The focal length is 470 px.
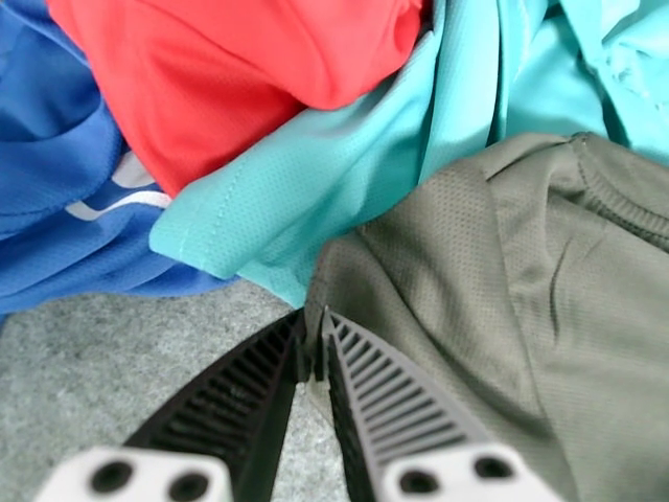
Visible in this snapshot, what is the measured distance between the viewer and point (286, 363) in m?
0.111

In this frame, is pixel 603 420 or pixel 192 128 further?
pixel 603 420

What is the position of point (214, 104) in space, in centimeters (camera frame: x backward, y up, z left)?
(-12.9, 4.0, 3.3)

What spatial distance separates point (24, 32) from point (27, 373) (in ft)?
0.338

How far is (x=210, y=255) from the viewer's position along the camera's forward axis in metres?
0.119

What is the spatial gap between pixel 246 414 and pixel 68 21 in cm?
11.4

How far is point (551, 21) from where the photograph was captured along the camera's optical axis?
17.1 centimetres

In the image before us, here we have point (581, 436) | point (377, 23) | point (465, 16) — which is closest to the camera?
point (377, 23)

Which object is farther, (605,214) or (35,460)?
(605,214)

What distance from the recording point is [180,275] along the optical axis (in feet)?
0.492

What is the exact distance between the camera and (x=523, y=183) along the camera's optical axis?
159 millimetres

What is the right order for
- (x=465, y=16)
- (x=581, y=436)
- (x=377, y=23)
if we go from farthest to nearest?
(x=581, y=436)
(x=465, y=16)
(x=377, y=23)

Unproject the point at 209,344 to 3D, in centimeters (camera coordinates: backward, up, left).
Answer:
(-15.8, -3.1, 4.2)

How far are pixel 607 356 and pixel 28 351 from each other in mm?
194

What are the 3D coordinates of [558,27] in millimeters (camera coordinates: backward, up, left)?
(-171, 81, -81)

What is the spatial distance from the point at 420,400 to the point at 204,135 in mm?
90

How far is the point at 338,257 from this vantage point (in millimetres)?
145

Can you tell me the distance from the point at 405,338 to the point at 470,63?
0.086m

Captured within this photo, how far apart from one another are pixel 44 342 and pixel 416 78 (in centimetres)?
14.1

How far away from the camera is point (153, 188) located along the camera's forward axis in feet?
0.449

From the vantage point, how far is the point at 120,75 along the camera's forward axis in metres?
0.122

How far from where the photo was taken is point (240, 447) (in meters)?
0.082

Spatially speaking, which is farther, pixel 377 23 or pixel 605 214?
pixel 605 214
